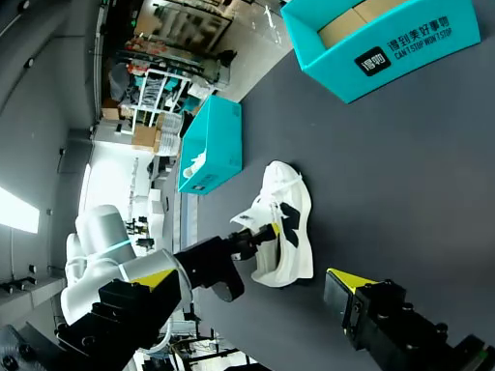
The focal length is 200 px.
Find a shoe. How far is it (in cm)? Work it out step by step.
Position in the image: (281, 206)
Edge pixels: (262, 184), (296, 279)
Span in pixels = sqrt((296 - 262)**2 + (279 - 184)**2) = 101 px
Physical span ~ 22.3 cm
Depth = focal length * physical span / span in pixels = 200 * 22.3 / 101 = 44.2 cm
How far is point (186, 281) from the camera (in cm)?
25.0
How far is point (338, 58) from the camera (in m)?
0.25
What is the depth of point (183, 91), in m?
3.35
